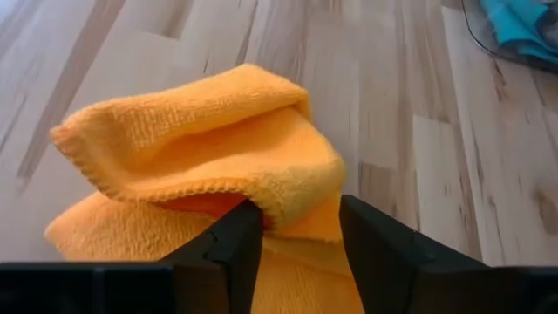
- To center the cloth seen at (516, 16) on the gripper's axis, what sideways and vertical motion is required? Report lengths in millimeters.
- Right: 196 mm; up: 90 mm
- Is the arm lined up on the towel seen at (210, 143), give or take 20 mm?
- No
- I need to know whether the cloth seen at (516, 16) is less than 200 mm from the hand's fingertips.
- No
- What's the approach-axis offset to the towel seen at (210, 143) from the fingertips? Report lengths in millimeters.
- 21 mm
